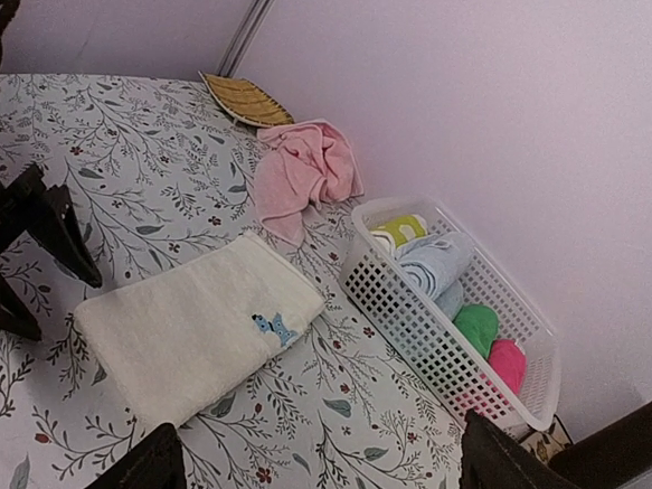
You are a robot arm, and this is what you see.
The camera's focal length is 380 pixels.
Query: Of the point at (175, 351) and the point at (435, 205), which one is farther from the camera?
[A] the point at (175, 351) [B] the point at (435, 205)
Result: B
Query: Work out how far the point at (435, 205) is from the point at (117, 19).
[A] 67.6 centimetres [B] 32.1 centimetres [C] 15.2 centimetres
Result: A
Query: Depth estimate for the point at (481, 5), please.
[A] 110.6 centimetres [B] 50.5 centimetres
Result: B
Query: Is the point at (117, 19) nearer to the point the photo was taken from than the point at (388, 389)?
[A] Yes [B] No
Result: B
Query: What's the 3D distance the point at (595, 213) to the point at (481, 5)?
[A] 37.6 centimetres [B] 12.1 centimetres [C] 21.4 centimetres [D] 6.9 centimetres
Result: A
